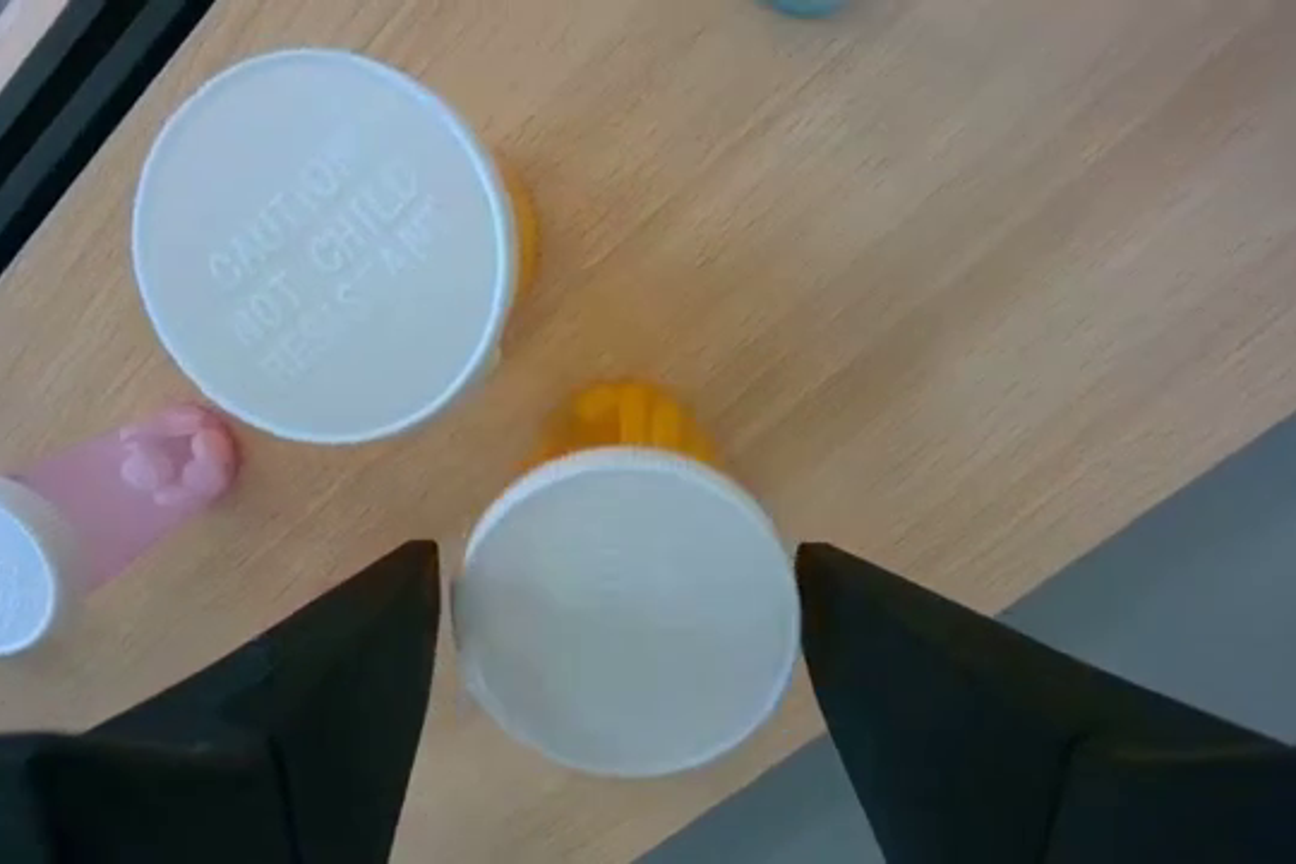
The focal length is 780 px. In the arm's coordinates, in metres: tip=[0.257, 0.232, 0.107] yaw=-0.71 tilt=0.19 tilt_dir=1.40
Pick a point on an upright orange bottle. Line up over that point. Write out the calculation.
Upright orange bottle: pixel (620, 603)
Spot straight below the gripper: (621, 575)
Error right in the picture: about 0.000 m
Error up in the picture: about 0.001 m
Picture right, in the arm's axes = (cos(yaw), sin(yaw)) = (cos(-0.71), sin(-0.71)) = (0.758, -0.652)
Picture up, in the arm's axes = (-sin(yaw), cos(yaw)) = (0.652, 0.758)
Move = error right * picture right + error up * picture up = 0.000 * (0.758, -0.652) + 0.001 * (0.652, 0.758) = (0.001, 0.001) m
Target = tip + move = (0.257, 0.232) + (0.001, 0.001) = (0.258, 0.233) m
Length of the move = sqrt(0.001^2 + 0.001^2) = 0.001 m
Lined up before moving (within 0.02 m)? 0.001 < 0.02, so yes
